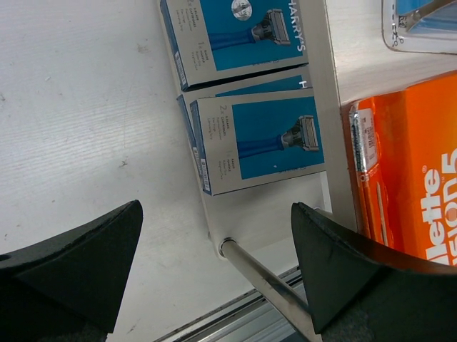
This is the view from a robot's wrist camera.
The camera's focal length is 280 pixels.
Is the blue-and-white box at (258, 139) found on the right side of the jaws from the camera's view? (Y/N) Y
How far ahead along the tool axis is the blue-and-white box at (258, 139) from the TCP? Ignoring sideways offset, the blue-and-white box at (258, 139) is ahead of the fingertips along the approach axis by 0.170 m.
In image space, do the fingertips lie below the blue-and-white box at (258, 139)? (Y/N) Y.
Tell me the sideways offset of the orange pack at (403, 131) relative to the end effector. The left/right gap between the gripper fingers and the orange pack at (403, 131) measures 0.068 m to the right.
